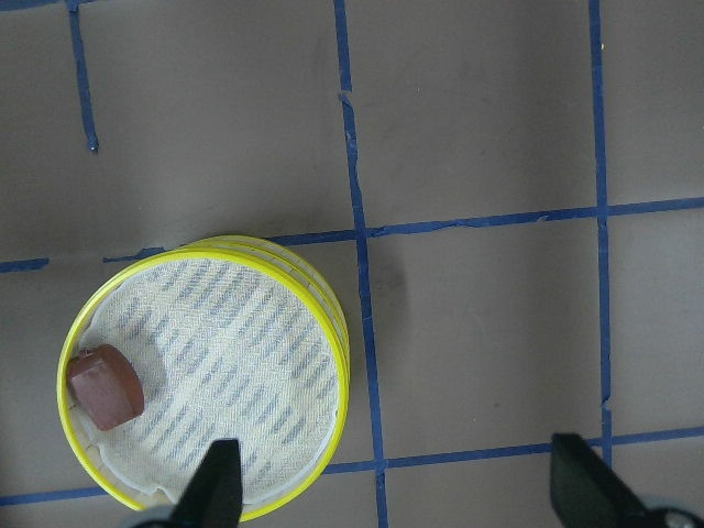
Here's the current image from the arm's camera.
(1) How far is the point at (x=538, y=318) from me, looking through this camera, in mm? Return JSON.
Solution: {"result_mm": 509}
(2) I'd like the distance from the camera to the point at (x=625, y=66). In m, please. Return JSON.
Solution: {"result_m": 0.480}
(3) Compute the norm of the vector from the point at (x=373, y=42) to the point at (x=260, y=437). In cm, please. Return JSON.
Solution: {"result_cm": 36.4}
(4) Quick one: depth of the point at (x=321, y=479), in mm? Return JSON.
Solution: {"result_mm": 526}
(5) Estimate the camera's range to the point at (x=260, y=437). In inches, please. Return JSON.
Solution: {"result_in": 16.7}
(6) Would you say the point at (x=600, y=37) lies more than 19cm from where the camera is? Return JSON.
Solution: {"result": true}
